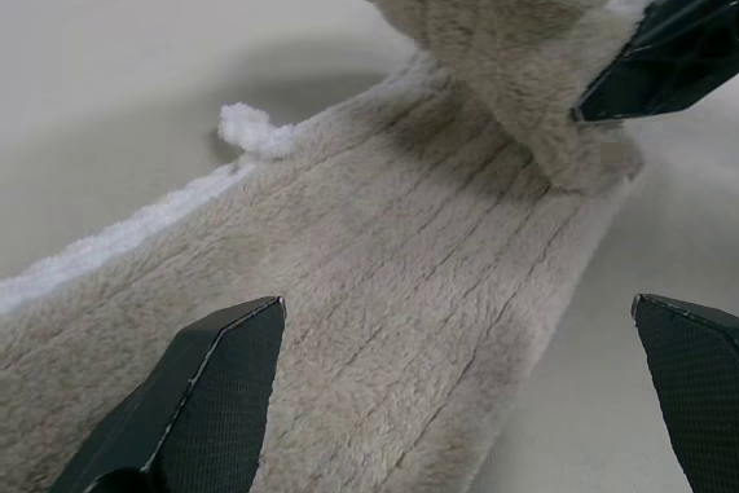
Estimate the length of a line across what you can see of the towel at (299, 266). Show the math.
Real span ≈ 14.5 cm
Edges: (33, 266), (585, 266)
Apparent span = 585 - 33 = 552 px
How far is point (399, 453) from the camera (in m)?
0.103
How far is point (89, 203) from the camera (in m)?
0.139
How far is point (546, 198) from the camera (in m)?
0.166
